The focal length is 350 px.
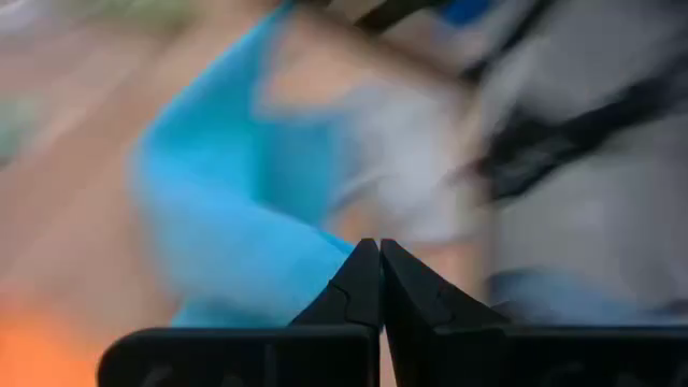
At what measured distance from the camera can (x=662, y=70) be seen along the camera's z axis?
0.541 m

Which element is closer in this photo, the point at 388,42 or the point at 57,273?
the point at 57,273

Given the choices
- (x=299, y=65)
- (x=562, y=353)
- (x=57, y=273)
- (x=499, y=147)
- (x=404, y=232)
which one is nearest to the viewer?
(x=562, y=353)

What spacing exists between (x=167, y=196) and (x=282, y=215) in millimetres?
99

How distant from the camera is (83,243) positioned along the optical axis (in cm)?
26.0

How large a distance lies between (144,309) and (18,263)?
0.291 ft

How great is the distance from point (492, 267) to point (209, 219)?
1.013 feet

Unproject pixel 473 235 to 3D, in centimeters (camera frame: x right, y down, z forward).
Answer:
(14.9, 4.7, 41.0)

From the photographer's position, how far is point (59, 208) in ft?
0.880

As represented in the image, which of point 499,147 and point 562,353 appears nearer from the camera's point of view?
point 562,353

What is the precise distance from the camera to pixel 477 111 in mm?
568

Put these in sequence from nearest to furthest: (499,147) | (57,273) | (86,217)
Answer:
(57,273)
(86,217)
(499,147)

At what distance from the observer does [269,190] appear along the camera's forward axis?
33.6cm

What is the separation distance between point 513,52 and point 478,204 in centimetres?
26.0

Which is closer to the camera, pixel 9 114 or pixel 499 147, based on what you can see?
pixel 9 114

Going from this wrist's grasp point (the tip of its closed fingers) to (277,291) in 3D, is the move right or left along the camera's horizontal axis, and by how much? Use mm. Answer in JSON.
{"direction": "left", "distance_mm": 64}

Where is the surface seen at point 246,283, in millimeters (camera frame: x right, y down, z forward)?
(-77, 67, 269)

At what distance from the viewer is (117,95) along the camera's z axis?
1.140 feet

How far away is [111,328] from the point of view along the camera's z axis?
0.236 metres

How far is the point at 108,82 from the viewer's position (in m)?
0.352

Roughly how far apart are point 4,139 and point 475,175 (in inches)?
19.59

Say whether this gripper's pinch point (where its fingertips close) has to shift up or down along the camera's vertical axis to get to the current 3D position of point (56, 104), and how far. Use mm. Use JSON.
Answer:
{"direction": "up", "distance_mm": 104}

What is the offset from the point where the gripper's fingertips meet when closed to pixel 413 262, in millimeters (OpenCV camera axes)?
(6, -3, -23)

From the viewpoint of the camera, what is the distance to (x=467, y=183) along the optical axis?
46.1cm

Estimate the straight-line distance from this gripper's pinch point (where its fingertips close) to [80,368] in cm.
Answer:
21.7

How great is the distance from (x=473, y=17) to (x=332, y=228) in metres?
0.464

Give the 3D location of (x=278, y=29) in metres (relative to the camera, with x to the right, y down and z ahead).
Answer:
(-0.100, -0.247, 0.512)
